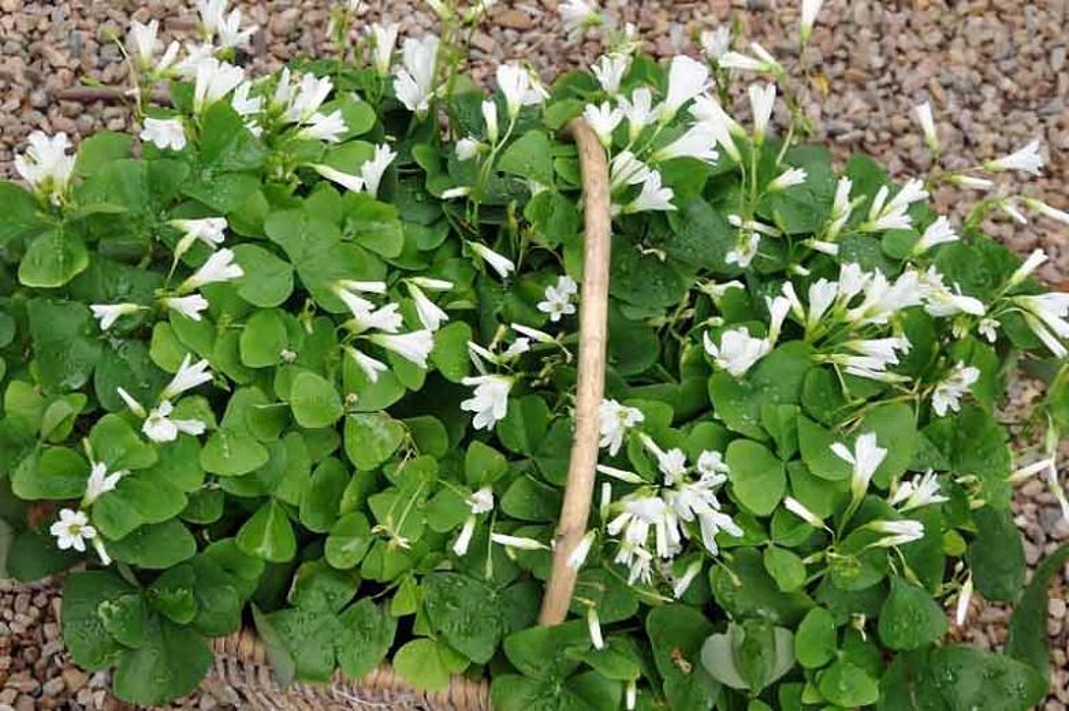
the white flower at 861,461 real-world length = 1.2 inches
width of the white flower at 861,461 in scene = 0.8 inches
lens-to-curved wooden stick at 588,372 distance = 33.3 inches
